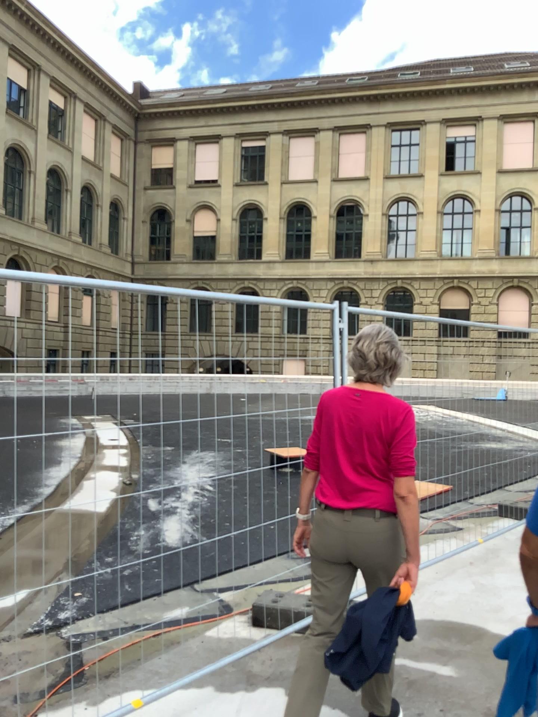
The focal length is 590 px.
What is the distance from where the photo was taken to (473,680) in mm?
3000

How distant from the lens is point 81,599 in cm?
382

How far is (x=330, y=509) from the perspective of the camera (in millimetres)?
2385

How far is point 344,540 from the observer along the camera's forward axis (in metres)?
2.33

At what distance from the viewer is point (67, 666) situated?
3.10m

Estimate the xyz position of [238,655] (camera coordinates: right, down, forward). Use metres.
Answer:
(-0.17, 1.63, 3.22)

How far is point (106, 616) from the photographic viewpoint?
12.3ft

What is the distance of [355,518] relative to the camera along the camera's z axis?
2.32 m

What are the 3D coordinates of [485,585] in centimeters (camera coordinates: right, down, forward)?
(152, 162, 419)

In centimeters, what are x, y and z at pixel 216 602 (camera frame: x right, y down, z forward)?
(-36, 163, 394)

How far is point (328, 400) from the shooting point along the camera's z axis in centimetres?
244

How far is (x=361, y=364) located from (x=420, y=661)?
75.0 inches

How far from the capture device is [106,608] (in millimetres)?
3855

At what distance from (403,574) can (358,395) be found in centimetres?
70
